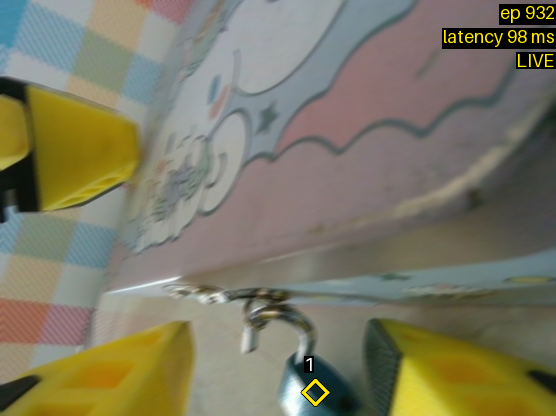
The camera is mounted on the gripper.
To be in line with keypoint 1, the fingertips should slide 0.4 inches right.
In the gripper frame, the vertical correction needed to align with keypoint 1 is 0.8 inches down.
